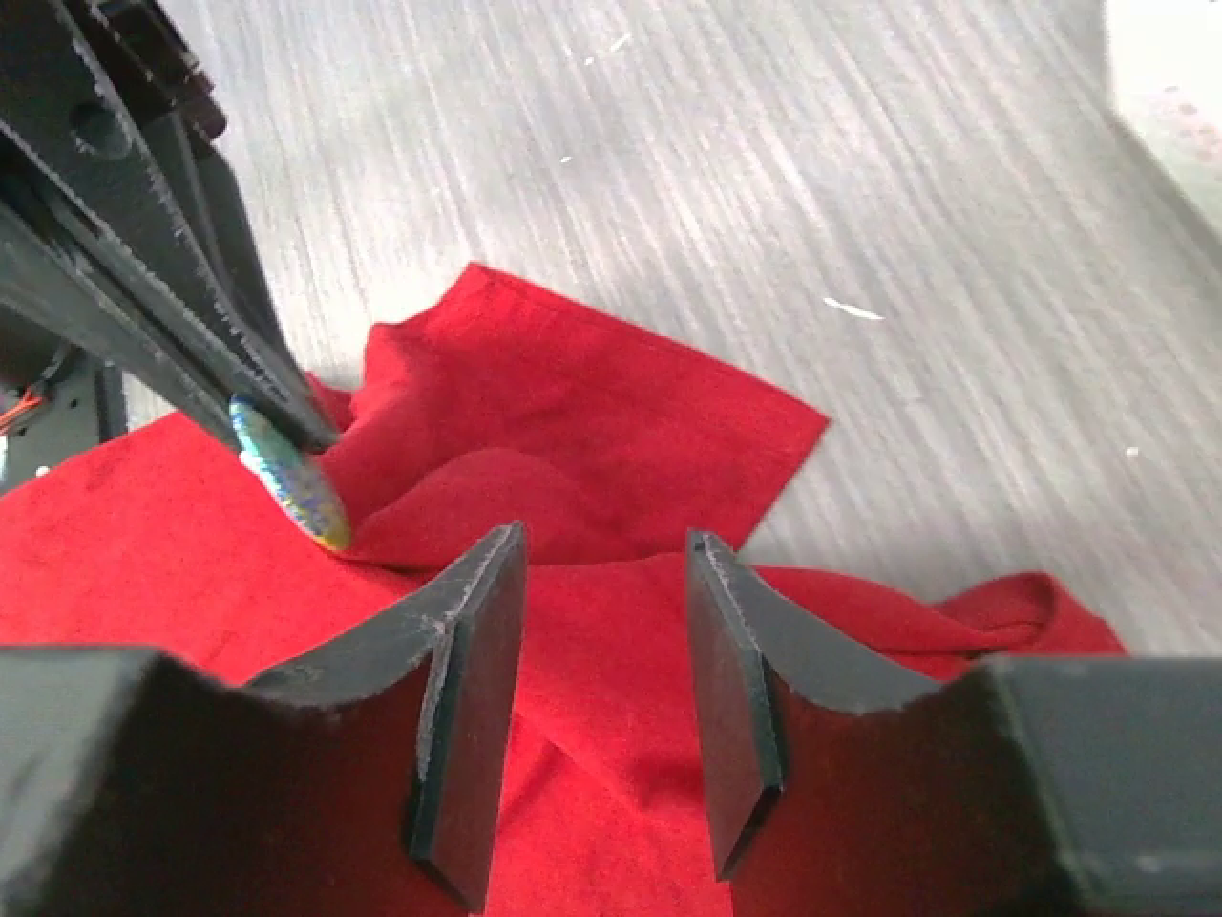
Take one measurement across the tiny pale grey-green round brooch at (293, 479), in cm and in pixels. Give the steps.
True size ≈ 4.0 cm
Edge pixels: (230, 403), (349, 545)
Size in the image = √((349 − 230)² + (545 − 403)²) = 185 px
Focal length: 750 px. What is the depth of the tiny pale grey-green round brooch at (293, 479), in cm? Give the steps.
Distance = focal length × true size ÷ size in the image = 750 × 4.0 ÷ 185 = 16.2 cm
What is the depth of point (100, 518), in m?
0.403
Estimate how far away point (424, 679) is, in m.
0.076
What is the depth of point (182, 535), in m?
0.384
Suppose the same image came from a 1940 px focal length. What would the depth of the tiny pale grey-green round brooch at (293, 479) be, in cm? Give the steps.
Distance = focal length × true size ÷ size in the image = 1940 × 4.0 ÷ 185 = 41.9 cm
